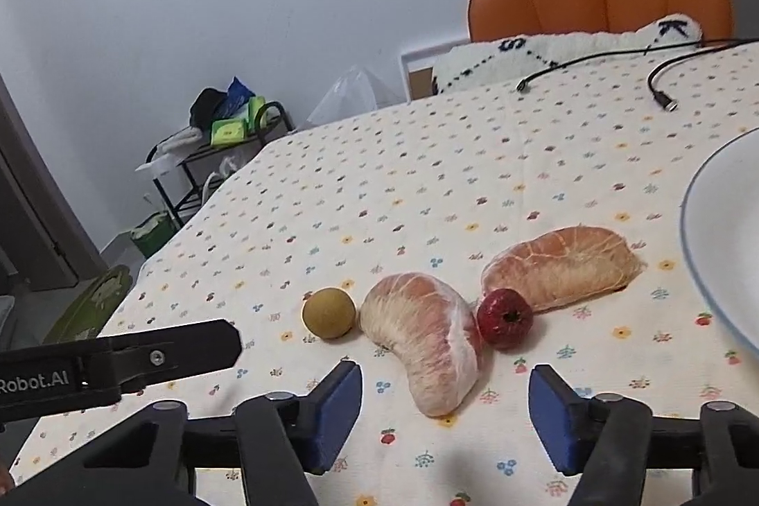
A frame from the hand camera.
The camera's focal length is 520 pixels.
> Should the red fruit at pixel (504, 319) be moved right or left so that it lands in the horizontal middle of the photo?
Left.
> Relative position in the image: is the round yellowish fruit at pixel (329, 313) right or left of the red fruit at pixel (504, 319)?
Left.
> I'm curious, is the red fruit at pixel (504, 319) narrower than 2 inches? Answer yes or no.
Yes.
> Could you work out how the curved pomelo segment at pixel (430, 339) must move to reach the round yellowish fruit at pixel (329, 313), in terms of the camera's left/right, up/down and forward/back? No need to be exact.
Left by 2 inches, up by 0 inches, forward by 1 inch.
